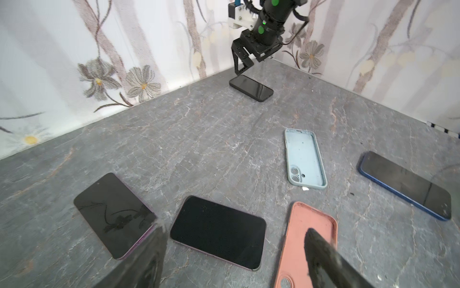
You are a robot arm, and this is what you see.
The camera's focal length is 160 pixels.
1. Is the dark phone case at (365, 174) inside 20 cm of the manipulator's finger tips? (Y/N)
N
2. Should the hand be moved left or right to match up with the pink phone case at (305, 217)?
Right
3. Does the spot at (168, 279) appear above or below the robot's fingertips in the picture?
Below
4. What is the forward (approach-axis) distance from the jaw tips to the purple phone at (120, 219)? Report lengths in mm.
123 mm
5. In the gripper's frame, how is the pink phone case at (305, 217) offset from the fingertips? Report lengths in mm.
Right: 124 mm, down: 146 mm, forward: 131 mm
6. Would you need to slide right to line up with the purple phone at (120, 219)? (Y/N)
N
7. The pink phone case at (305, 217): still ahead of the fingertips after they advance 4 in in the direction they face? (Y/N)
Y
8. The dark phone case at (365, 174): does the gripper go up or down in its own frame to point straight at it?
Down
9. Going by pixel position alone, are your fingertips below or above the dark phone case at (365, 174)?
Below
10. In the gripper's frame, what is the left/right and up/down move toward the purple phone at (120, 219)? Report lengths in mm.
Left: 186 mm, down: 137 mm
